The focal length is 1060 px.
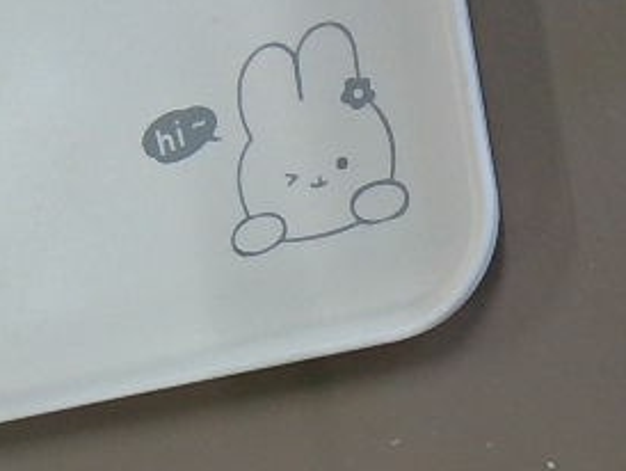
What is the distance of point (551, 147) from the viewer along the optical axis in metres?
0.283

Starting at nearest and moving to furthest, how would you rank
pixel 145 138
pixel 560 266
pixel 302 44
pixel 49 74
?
pixel 560 266
pixel 302 44
pixel 145 138
pixel 49 74

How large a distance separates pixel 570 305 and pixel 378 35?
0.098 meters

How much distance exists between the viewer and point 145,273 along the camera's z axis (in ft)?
1.134

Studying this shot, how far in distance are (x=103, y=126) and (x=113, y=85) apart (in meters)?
0.014

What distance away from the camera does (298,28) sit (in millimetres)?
328

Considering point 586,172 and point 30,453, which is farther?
point 30,453

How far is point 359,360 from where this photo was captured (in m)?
0.304

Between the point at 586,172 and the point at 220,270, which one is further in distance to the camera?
the point at 220,270

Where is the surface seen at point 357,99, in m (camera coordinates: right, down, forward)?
(0.013, -0.039, 0.315)

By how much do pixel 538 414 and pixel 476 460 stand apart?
0.022 meters

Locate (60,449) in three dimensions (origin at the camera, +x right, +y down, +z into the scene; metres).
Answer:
(-0.082, 0.070, 0.355)

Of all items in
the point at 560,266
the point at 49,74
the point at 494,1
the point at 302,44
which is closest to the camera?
the point at 560,266

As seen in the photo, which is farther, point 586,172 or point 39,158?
point 39,158

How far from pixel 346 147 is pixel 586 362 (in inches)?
3.77

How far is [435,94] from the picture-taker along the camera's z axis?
30.1cm

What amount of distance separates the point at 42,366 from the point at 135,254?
0.051 metres

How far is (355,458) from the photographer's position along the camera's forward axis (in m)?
0.300

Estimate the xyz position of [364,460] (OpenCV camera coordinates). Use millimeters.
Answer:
(14, 64, 298)

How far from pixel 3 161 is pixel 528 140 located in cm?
18.9

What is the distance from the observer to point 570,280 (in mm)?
275

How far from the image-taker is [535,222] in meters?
0.282

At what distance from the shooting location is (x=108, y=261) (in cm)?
35.4
